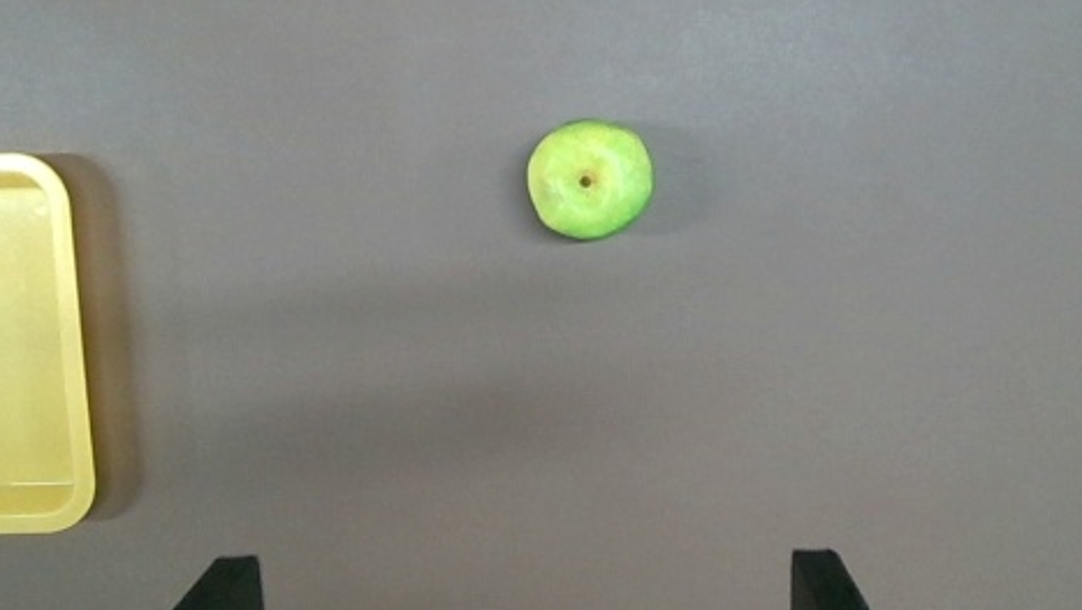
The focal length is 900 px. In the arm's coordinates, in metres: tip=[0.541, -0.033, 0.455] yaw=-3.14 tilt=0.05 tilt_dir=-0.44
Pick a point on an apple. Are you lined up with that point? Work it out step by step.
Apple: at (589, 175)
Going straight down, the gripper lands at: (596, 267)
Gap right in the picture ~ -0.002 m
Gap up in the picture ~ 0.064 m
Picture right, in the arm's axes = (cos(yaw), sin(yaw)) = (cos(-3.14), sin(-3.14)) = (-1.000, -0.002)
Picture up, in the arm's axes = (-sin(yaw), cos(yaw)) = (0.002, -1.000)
Move = gap right * picture right + gap up * picture up = -0.002 * (-1.000, -0.002) + 0.064 * (0.002, -1.000) = (0.002, -0.064) m
Target = tip + move = (0.541, -0.033) + (0.002, -0.064) = (0.543, -0.097) m
Length of the move = sqrt(0.002**2 + (-0.064)**2) = 0.064 m
Lined up (within 0.02 m)? 0.064 >= 0.02, so no
